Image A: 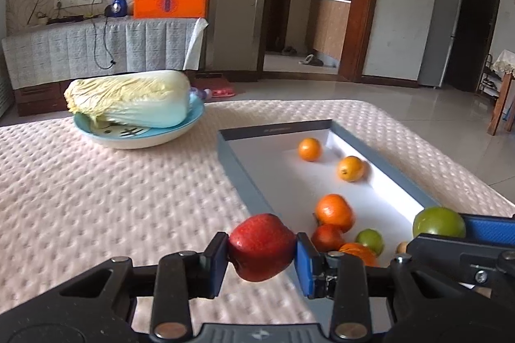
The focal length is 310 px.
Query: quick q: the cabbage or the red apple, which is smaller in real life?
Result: the red apple
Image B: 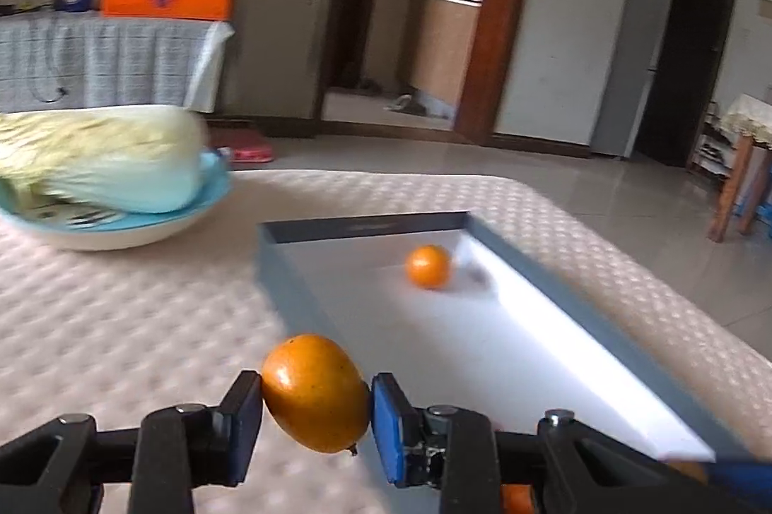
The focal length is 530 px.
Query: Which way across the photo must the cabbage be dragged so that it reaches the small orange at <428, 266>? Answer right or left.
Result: right
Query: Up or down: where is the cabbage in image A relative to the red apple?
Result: up
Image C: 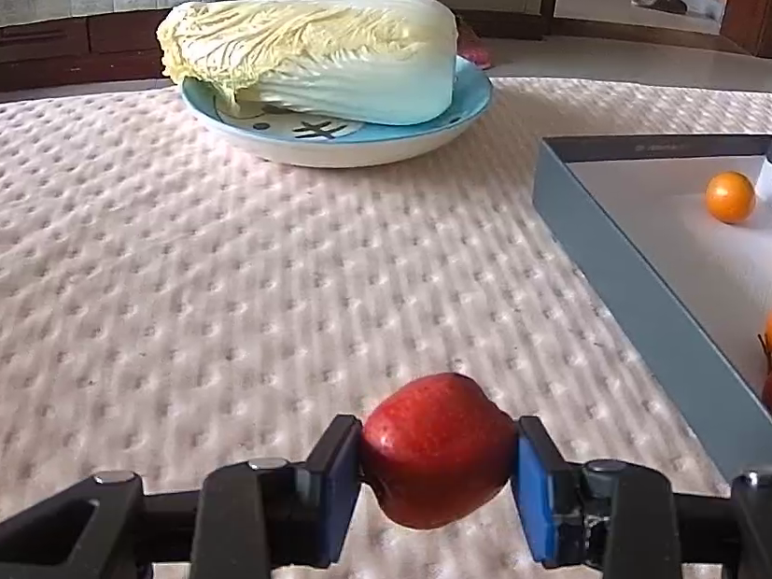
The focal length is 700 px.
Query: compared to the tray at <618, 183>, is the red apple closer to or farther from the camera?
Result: closer
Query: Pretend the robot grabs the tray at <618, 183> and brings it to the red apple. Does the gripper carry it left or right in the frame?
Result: left
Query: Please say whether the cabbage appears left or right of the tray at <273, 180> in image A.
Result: left
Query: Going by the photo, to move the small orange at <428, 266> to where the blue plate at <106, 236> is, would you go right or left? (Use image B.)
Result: left
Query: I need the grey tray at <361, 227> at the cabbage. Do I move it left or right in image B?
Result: left
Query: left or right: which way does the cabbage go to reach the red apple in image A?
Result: right
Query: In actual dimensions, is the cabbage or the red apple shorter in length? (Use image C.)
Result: the red apple
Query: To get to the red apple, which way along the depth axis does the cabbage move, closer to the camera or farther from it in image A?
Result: closer
